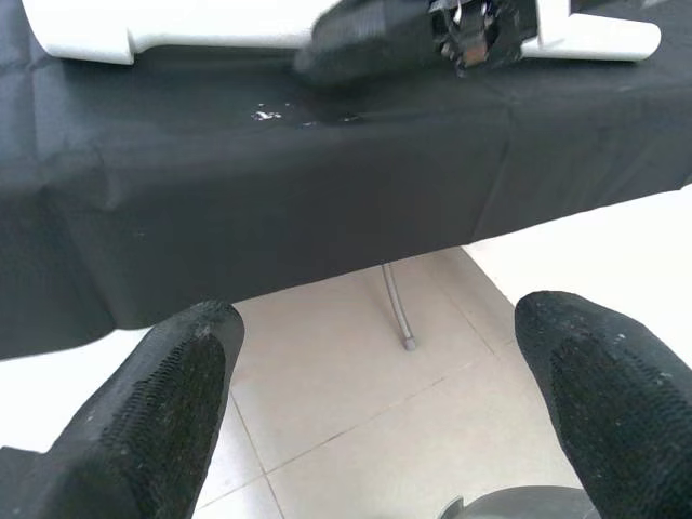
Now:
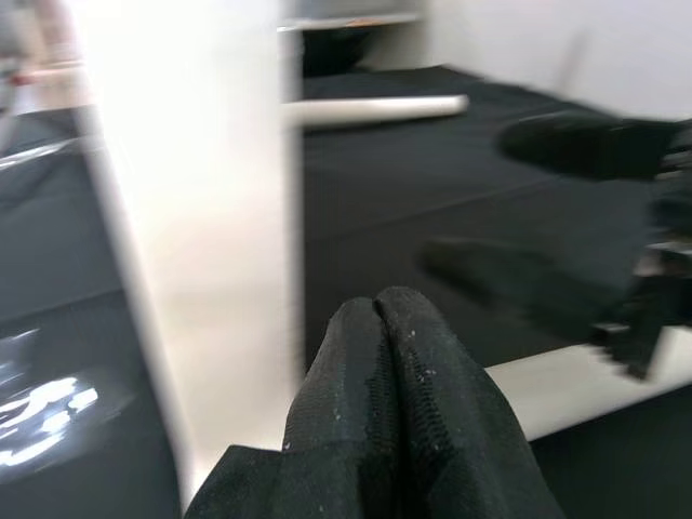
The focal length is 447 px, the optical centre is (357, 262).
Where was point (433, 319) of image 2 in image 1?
on the gripper
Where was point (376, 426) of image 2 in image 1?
on the gripper
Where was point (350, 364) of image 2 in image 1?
on the gripper
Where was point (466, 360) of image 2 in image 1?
on the gripper
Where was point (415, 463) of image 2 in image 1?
on the gripper
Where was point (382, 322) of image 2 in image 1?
on the gripper
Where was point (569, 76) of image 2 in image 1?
out of view
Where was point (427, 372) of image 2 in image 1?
on the gripper
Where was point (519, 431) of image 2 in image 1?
on the gripper
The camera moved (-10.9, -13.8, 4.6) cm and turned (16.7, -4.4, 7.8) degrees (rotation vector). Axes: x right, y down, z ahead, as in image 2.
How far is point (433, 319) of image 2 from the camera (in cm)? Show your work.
In image 1: it moves with the camera, so can't triangulate
Estimated depth ≈ 8.3 cm
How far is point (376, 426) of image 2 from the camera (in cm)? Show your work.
In image 1: it moves with the camera, so can't triangulate
Estimated depth ≈ 6.2 cm
